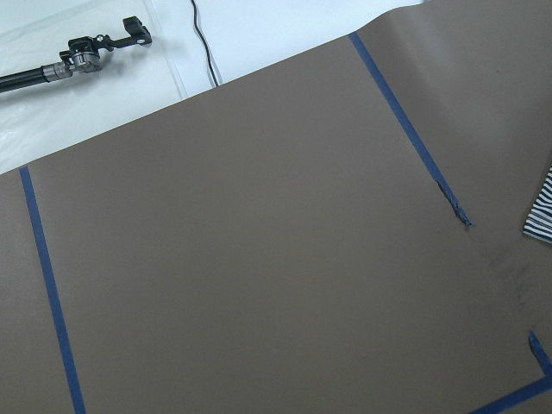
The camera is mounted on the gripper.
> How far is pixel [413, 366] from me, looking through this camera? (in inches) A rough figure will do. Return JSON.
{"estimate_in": 14}
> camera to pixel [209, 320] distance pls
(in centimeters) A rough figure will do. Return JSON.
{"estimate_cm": 38}
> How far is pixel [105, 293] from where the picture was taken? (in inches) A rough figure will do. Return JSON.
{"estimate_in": 16}
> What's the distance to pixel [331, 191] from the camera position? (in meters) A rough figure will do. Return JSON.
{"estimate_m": 0.41}
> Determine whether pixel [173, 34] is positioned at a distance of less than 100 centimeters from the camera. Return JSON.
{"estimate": true}
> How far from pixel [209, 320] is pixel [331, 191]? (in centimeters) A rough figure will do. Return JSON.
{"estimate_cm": 18}
